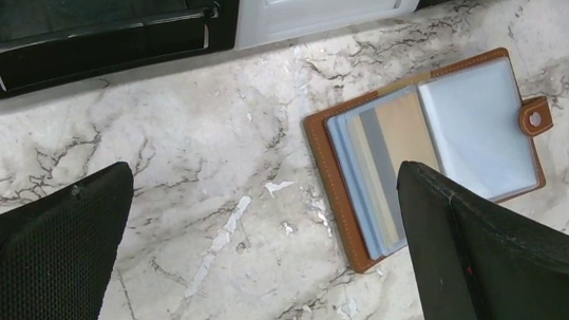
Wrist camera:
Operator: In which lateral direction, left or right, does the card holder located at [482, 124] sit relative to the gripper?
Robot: It's right for the card holder located at [482, 124].
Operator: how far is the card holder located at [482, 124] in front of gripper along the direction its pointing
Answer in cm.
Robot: Close to 10.8 cm.
